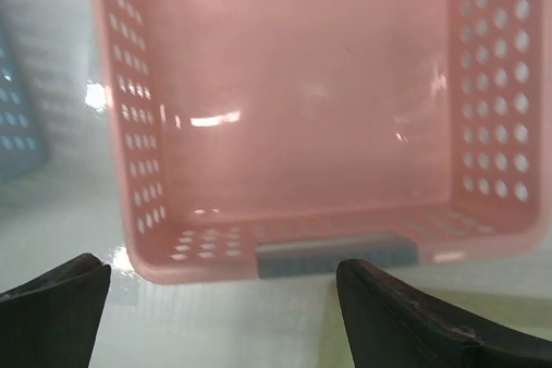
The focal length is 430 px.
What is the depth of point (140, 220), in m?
0.228
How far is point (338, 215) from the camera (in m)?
0.291
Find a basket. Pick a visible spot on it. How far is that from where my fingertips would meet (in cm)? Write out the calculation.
Where the fingertips would meet: at (220, 265), depth ≈ 14.9 cm
Basket: at (314, 117), depth ≈ 28.3 cm
Forward = object depth − fingertip depth = 28.3 − 14.9 = 13.4 cm
Right of the fingertips ≈ 5.9 cm
Down from the fingertips ≈ -8.2 cm
Straight-line distance = √(forward² + right² + down²) = √(13.4² + 5.9² + (-8.2)²) = 16.8 cm
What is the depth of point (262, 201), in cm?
29.3
